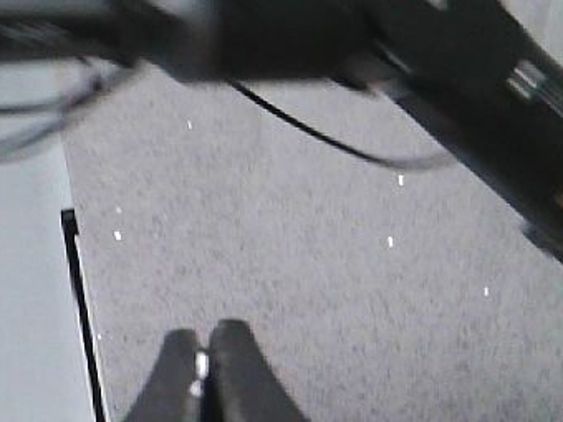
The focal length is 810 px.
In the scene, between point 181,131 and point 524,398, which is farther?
point 181,131

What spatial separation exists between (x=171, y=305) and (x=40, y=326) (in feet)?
4.385

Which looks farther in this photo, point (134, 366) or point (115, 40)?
point (134, 366)

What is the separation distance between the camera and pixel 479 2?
31.1cm

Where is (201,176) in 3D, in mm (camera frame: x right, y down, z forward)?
(-74, -32, 749)

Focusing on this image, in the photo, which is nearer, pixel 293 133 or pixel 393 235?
pixel 393 235

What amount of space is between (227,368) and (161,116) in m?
0.762

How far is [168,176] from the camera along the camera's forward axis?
2.462ft

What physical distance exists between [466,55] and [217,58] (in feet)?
0.306

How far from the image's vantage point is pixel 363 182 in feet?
2.411

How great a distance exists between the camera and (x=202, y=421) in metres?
0.088

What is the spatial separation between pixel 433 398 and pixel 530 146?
25.0 cm

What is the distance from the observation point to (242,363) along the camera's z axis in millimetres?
100

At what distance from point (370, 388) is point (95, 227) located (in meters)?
0.279

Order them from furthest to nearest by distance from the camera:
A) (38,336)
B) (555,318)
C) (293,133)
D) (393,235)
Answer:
(38,336)
(293,133)
(393,235)
(555,318)

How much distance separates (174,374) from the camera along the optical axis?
9.7 cm

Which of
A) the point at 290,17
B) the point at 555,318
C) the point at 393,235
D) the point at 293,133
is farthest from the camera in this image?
the point at 293,133

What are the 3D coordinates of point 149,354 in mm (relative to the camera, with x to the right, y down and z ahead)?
(-92, 101, 572)

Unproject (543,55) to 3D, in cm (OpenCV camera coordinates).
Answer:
(10.3, -6.2, 33.3)

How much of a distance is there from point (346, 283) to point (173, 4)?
372 mm

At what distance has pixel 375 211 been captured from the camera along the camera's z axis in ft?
2.298

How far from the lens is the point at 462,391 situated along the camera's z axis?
542mm

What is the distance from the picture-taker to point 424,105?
1.075 ft
